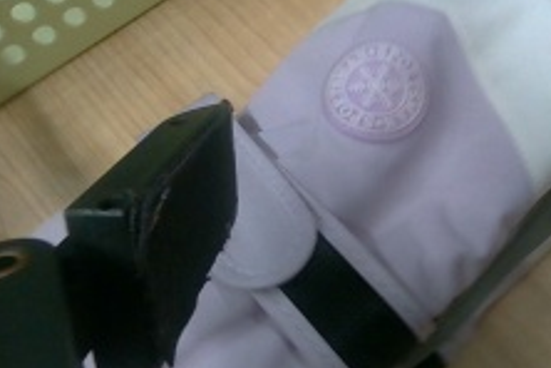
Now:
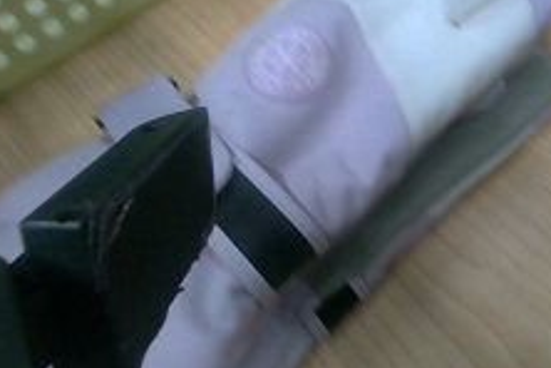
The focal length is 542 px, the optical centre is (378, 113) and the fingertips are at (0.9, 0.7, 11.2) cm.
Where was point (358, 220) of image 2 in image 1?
[465, 292]
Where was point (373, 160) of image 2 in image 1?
[488, 220]
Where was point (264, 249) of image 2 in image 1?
[358, 344]
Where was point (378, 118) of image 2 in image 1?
[489, 163]
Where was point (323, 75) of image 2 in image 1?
[419, 108]
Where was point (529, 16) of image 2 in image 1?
out of view
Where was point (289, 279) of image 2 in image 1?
out of view
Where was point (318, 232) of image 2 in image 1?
[423, 316]
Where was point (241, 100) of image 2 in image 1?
[320, 139]
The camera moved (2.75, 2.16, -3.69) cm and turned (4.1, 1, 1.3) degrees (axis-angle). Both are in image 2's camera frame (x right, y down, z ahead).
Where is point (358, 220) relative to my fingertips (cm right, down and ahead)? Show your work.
Match in image 1: (465, 292)
Lens distortion: small
Corrected for the turn = (465, 292) rotated by (-4.1, -1, -1.3) degrees = (462, 334)
Parallax in y = 334 - 220 = 114 px
Pixels from centre = 334 - 113 = 221 px
Depth = (focal length * move down - pixels from centre * move ahead) / parallax = (542 * 2.16 - 221 * (-3.69)) / 114 = (1170.72 - (-815.49)) / 114 = 1986.21 / 114 = 17.4 cm
Right of the camera = (x - centre x) * depth / focal length = (358 - 378) * 17.4 / 542 = -0.6 cm
Down from the camera = (y - centre y) * depth / focal length = (220 - 113) * 17.4 / 542 = 3.4 cm
Offset = (right, down, depth) - fingertips = (-0.6, 3.4, 17.4) - (0.9, 0.7, 11.2) = (-1.5, 2.7, 6.2) cm
If I closed now, would that point be between the fingertips? no
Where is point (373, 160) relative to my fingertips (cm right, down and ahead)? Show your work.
Match in image 1: (488, 220)
Lens distortion: small
Corrected for the turn = (488, 220) rotated by (-4.1, -1, -1.3) degrees = (483, 258)
Parallax in x = 483 - 373 = 110 px
Pixels from centre = 483 - 378 = 105 px
Depth = (focal length * move right - pixels from centre * move ahead) / parallax = (542 * 2.75 - 105 * (-3.69)) / 110 = (1490.5 - (-387.45)) / 110 = 1877.95 / 110 = 17.1 cm
Right of the camera = (x - centre x) * depth / focal length = (373 - 378) * 17.1 / 542 = -0.2 cm
Down from the camera = (y - centre y) * depth / focal length = (160 - 113) * 17.1 / 542 = 1.5 cm
Offset = (right, down, depth) - fingertips = (-0.2, 1.5, 17.1) - (0.9, 0.7, 11.2) = (-1.1, 0.8, 5.9) cm
If I closed now, would that point be between the fingertips? no
